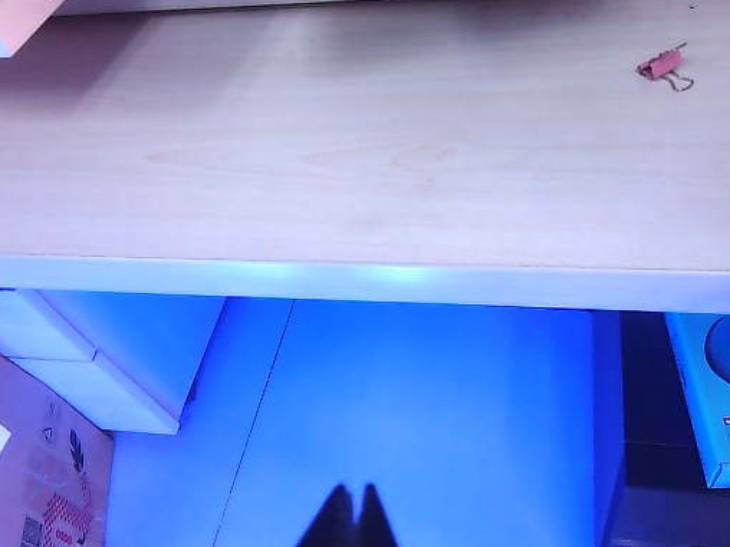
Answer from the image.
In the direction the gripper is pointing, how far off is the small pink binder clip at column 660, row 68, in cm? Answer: 22.0 centimeters
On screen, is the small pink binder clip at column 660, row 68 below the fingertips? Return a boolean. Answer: false
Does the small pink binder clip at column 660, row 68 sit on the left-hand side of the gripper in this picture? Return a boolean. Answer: false
